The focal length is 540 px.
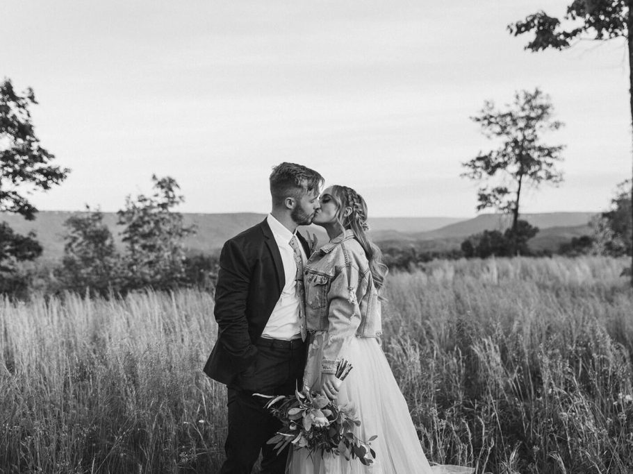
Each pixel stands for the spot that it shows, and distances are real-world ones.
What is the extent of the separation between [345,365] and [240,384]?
581 millimetres

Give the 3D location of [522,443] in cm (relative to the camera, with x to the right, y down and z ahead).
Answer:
(170, 170, 444)

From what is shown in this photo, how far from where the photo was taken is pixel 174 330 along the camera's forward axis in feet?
23.0

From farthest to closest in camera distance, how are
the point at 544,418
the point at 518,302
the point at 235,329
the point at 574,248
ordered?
1. the point at 574,248
2. the point at 518,302
3. the point at 544,418
4. the point at 235,329

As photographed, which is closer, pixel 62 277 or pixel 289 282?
pixel 289 282

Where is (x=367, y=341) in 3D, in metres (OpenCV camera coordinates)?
(0.29, 0.59, 3.04)

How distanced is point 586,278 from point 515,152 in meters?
16.1

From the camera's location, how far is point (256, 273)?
2873mm

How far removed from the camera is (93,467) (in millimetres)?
3405

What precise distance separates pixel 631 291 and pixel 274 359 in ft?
29.0

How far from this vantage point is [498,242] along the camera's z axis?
85.4 feet

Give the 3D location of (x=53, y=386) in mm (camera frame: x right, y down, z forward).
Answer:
(-2276, 1301, 4598)

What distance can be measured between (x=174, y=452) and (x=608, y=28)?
10814 millimetres

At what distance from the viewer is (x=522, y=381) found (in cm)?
537

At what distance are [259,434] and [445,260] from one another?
749 inches

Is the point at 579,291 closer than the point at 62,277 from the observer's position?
Yes

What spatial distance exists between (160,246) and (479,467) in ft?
34.2

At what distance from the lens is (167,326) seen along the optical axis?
714 centimetres

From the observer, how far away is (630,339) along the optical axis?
6.14 meters

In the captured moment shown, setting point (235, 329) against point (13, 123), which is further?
point (13, 123)

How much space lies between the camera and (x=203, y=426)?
4210 millimetres

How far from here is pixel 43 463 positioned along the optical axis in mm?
3598

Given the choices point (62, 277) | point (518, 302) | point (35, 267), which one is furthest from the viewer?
point (35, 267)
